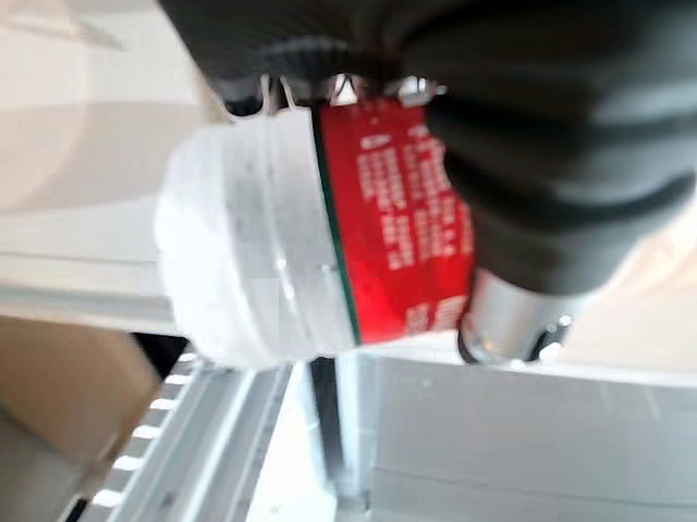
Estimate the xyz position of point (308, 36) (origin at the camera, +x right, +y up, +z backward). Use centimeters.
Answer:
(-0.9, 4.6, -6.4)

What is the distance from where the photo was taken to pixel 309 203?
0.080 meters

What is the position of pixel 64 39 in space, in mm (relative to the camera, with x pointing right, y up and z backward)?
(-180, 149, -208)

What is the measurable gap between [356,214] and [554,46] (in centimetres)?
4.7

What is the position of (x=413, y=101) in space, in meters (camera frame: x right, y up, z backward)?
(0.014, 0.043, -0.083)

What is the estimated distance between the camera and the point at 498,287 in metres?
0.074

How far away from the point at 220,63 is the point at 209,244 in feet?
0.133

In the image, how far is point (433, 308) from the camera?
8.8cm

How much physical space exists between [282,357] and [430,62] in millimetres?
75

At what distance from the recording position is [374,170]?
0.262ft

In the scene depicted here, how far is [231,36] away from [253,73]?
0.013 metres

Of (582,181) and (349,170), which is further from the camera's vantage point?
(349,170)

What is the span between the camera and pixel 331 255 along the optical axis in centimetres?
8.1

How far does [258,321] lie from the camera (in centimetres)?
8.5

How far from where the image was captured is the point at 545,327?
0.253 feet

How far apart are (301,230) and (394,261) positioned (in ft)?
0.078

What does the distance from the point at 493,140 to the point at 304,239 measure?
4.5cm

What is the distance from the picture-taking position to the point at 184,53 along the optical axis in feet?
0.691

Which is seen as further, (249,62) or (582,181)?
(249,62)

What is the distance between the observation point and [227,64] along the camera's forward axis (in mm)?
77
